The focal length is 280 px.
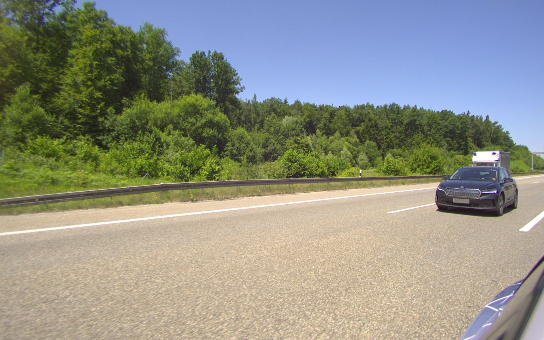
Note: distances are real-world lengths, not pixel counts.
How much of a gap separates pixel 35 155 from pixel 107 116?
1582cm

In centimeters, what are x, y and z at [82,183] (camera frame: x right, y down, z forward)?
(-911, 77, 1374)

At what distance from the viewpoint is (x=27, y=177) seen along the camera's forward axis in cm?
1296

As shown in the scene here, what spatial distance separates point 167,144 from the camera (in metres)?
36.6

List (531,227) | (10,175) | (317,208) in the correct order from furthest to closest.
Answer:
(10,175), (317,208), (531,227)

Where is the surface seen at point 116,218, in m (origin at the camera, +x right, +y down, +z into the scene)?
(-4.40, 1.43, 8.14)

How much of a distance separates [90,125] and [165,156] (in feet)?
59.5

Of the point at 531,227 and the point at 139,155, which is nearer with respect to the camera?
the point at 531,227

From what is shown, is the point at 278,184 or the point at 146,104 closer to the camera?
the point at 278,184

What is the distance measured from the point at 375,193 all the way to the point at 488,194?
721cm

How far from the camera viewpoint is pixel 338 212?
31.2 feet

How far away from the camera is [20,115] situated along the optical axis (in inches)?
1164

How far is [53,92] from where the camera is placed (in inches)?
1706

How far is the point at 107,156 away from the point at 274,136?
3737cm

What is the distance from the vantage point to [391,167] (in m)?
34.9

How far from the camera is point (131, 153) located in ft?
84.2

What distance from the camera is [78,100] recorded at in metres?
37.9

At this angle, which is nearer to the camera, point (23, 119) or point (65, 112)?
point (23, 119)

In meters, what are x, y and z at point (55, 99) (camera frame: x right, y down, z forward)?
(-33.12, -10.13, 43.81)

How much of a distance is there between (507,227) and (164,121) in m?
40.3

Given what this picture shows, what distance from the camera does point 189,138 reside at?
119 feet

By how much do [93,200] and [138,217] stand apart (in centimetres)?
341

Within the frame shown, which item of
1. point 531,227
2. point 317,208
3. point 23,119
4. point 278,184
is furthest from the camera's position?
point 23,119
